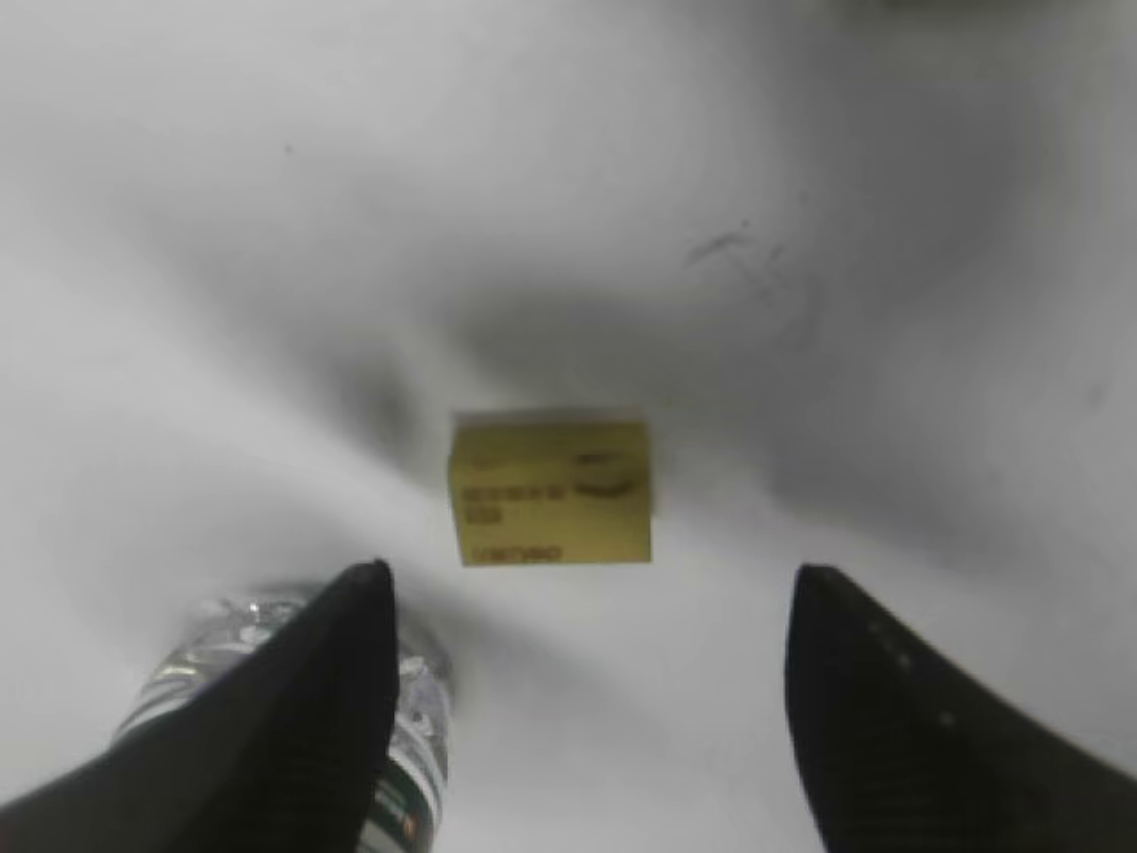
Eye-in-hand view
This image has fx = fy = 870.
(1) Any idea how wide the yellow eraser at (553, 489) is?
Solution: about 33 mm
